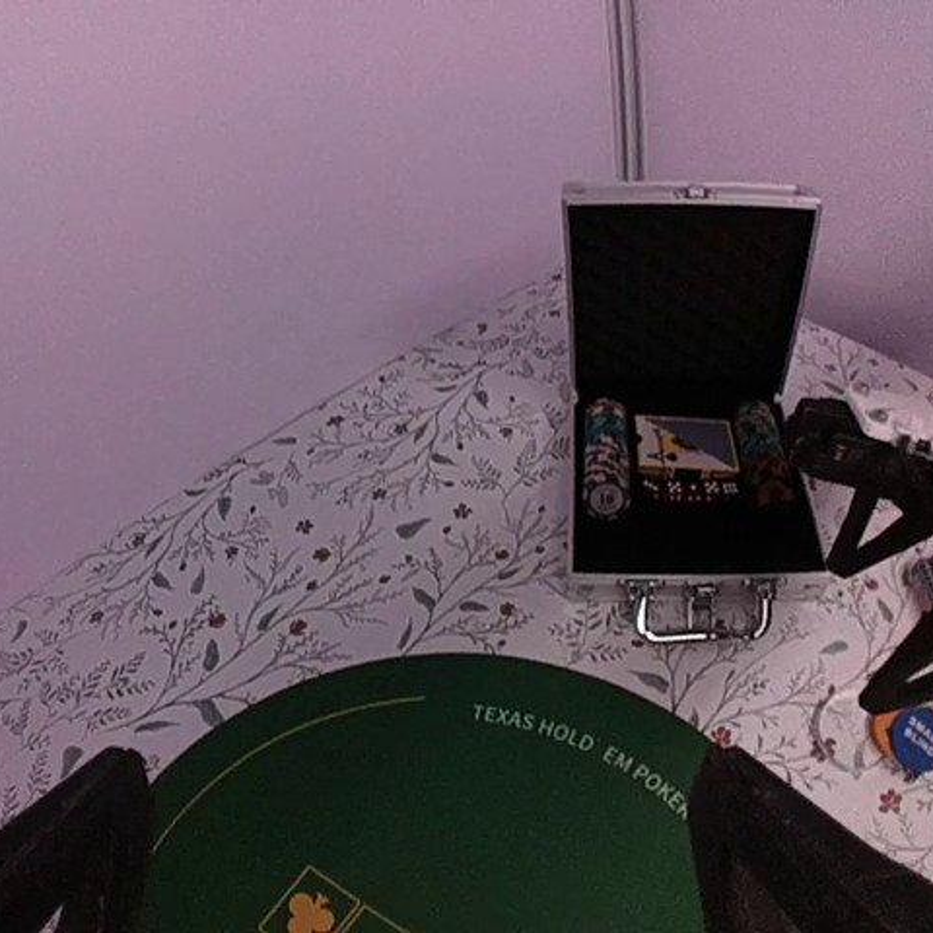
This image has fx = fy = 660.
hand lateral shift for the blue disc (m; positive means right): 0.334
